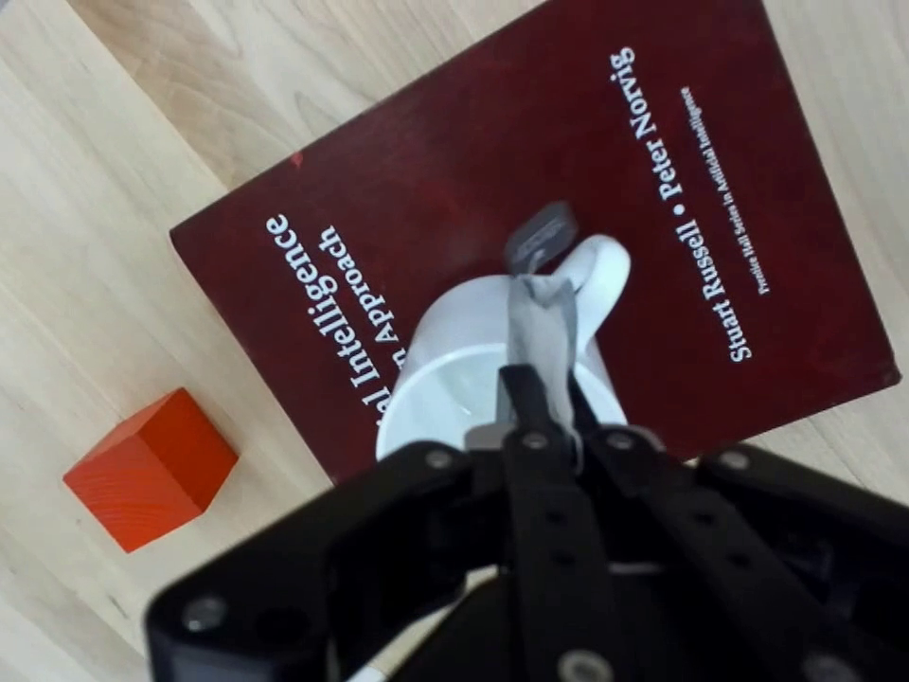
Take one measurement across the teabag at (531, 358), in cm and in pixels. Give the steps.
Physical size ≈ 1.8 cm
Edges: (507, 359), (575, 358)
Apparent size = sqrt((575 - 507)^2 + (359 - 358)^2) = 68 px
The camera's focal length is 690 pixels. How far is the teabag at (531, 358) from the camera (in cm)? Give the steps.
Depth = focal length * physical size / apparent size = 690 * 1.8 / 68 = 18.3 cm
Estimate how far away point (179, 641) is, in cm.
8.0
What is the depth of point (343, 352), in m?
0.305
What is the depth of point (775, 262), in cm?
27.1
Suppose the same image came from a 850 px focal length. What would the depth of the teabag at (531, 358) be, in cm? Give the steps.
Depth = focal length * physical size / apparent size = 850 * 1.8 / 68 = 22.5 cm
